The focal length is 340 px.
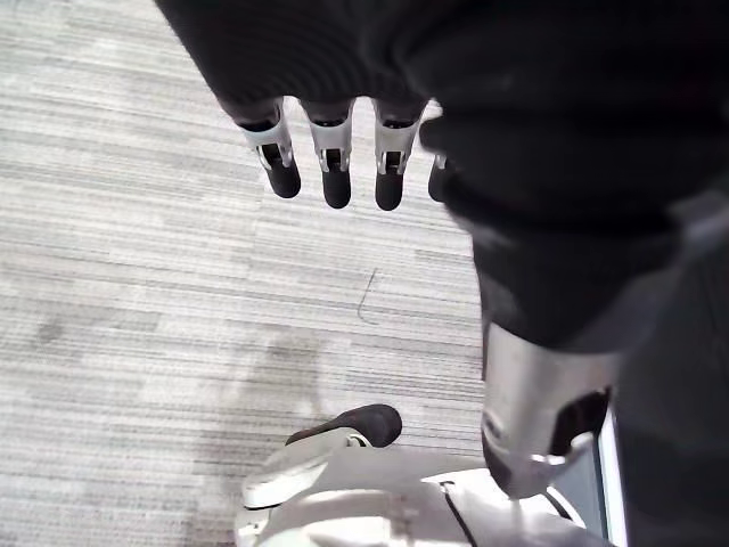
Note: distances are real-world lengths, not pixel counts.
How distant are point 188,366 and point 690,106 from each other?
617 millimetres

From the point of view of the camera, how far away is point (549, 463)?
9.1cm

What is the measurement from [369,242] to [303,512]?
21.79 inches

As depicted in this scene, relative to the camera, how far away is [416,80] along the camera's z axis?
0.202 feet

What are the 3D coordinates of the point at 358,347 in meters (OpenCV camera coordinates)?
(-0.028, 0.108, 0.594)

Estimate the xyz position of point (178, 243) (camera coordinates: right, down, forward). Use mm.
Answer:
(-344, -72, 603)

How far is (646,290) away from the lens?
2.36 inches

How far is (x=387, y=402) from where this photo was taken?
56.9 centimetres

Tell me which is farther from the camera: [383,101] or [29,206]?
[29,206]

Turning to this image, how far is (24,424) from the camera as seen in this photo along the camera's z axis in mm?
481

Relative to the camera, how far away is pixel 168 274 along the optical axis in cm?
58.3

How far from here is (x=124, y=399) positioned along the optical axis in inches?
20.17

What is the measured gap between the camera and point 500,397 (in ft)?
0.274

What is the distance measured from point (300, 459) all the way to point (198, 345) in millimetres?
368

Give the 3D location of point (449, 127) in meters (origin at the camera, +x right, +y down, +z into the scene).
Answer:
(0.013, -0.028, 0.062)

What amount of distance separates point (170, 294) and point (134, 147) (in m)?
0.309

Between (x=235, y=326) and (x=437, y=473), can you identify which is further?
(x=235, y=326)

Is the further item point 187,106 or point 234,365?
point 187,106

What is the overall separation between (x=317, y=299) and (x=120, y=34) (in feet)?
2.417

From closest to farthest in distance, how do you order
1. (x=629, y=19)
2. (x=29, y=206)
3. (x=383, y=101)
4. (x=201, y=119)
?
(x=629, y=19) → (x=383, y=101) → (x=29, y=206) → (x=201, y=119)

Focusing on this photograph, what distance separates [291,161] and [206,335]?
489mm

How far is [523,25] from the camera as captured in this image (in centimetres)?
4.7

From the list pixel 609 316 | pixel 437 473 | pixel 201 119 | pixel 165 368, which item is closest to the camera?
pixel 609 316
